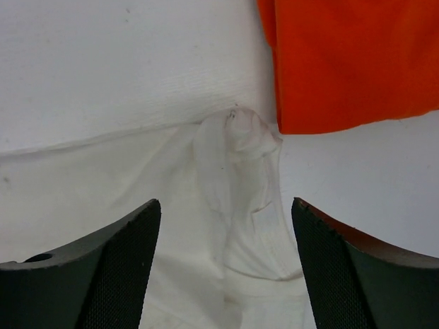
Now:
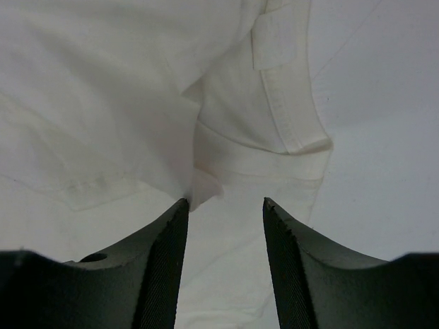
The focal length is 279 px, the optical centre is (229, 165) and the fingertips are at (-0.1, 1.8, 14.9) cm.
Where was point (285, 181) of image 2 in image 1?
[283, 298]
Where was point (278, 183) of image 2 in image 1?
[279, 300]
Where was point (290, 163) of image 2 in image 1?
[284, 286]
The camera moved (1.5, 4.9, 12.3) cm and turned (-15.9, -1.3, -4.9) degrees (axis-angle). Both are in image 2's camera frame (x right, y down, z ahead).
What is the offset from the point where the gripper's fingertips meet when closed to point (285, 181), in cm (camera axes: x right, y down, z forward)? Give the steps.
Same point in image 1: (283, 298)
Lens distortion: small
Without the rotation = (283, 298) rotated by (15.9, 1.3, 4.9) degrees = (277, 216)
Shift in y = 216 - 181 = 35 px
Pixels from centre = 216 - 165 = 51 px
Depth = (focal length * move down - pixels from centre * move ahead) / shift = (279 * 4.9 - 51 * 12.3) / 35 = (1367.1 - 627.3) / 35 = 739.8 / 35 = 21.1 cm
Right of the camera = (x - centre x) * depth / focal length = (285 - 229) * 21.1 / 279 = 4.2 cm
Down from the camera = (y - centre y) * depth / focal length = (181 - 165) * 21.1 / 279 = 1.2 cm
From the fingertips = (right, down, depth) - fingertips = (4.2, 1.2, 21.1) - (-0.1, 1.8, 14.9) = (4.3, -0.6, 6.2) cm
Would the fingertips close on that exact spot? no
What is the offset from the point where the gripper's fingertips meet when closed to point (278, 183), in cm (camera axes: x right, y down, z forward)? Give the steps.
Same point in image 1: (279, 300)
Lens distortion: small
Without the rotation = (279, 300) rotated by (15.9, 1.3, 4.9) degrees = (273, 218)
Shift in y = 218 - 183 = 35 px
Pixels from centre = 218 - 165 = 53 px
Depth = (focal length * move down - pixels from centre * move ahead) / shift = (279 * 4.9 - 53 * 12.3) / 35 = (1367.1 - 651.9) / 35 = 715.2 / 35 = 20.4 cm
Right of the camera = (x - centre x) * depth / focal length = (278 - 229) * 20.4 / 279 = 3.6 cm
Down from the camera = (y - centre y) * depth / focal length = (183 - 165) * 20.4 / 279 = 1.3 cm
From the fingertips = (right, down, depth) - fingertips = (3.6, 1.3, 20.4) - (-0.1, 1.8, 14.9) = (3.7, -0.5, 5.5) cm
Would the fingertips close on that exact spot? no
